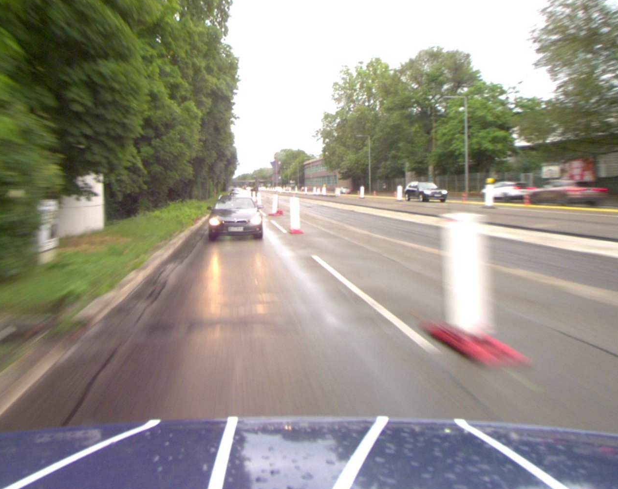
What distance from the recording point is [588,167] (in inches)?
1473

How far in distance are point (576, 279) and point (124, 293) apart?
7.91 meters

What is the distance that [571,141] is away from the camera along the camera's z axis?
3326 centimetres

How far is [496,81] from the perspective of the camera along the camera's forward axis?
173 ft

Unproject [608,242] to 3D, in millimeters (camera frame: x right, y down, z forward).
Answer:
(7560, -156, 13134)

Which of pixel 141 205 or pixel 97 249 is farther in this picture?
pixel 141 205

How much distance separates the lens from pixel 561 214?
75.7ft

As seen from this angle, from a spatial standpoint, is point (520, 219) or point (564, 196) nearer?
point (520, 219)

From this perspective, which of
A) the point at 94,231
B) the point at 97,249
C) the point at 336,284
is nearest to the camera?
the point at 336,284

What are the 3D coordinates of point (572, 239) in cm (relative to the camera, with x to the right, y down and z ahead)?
(713, -24, 1394)

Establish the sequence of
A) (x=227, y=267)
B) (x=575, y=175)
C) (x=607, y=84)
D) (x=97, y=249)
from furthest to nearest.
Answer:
1. (x=575, y=175)
2. (x=607, y=84)
3. (x=97, y=249)
4. (x=227, y=267)

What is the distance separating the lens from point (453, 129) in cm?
5232

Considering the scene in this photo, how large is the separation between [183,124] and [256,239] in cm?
1390

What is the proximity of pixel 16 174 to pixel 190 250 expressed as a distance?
6.84 meters

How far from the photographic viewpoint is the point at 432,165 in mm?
60754

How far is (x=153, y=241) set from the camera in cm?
1262

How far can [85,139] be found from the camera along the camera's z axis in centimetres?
1025

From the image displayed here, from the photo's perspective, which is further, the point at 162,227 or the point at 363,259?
the point at 162,227

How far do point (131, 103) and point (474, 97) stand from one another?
170 feet

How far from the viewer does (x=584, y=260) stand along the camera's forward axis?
11.2 meters

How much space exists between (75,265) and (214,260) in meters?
3.39

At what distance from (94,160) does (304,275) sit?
6311mm

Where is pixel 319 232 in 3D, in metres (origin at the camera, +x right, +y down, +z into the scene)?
(0.24, -0.52, 18.17)
